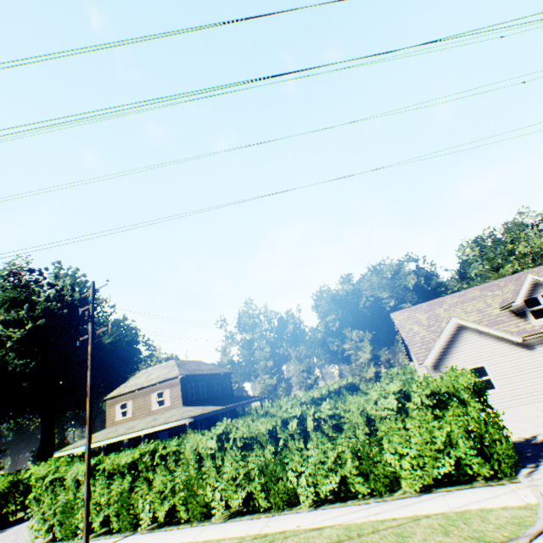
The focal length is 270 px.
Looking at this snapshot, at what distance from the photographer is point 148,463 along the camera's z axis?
12.4m

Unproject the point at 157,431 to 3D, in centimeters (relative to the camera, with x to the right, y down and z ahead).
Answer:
(-1131, 1585, 2691)

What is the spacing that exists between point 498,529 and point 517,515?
0.76m

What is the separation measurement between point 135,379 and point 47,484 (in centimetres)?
1714

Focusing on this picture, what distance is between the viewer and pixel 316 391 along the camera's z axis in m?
27.0

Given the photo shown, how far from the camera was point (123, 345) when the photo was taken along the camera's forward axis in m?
45.0

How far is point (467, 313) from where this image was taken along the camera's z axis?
2009 centimetres

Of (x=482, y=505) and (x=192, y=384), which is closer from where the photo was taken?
(x=482, y=505)

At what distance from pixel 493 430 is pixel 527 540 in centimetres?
330

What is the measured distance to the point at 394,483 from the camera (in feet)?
32.9

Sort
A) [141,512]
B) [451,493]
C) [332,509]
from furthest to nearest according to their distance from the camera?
1. [141,512]
2. [332,509]
3. [451,493]

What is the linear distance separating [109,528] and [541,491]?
58.5ft

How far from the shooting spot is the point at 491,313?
1906 centimetres

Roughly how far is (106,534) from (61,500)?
314 centimetres

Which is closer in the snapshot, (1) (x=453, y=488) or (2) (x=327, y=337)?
(1) (x=453, y=488)

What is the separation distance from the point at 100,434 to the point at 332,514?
2821 cm

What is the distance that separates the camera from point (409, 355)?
87.1 ft

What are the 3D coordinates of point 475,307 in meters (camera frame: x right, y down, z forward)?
(15.27, 2.70, 20.31)

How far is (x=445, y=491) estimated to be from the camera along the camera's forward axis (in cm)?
824

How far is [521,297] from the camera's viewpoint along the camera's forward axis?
55.3 feet

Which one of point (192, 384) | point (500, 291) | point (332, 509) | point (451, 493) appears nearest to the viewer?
point (451, 493)

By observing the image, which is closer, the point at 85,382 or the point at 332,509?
the point at 332,509

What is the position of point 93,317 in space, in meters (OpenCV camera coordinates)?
(-9.64, 2.51, 14.72)
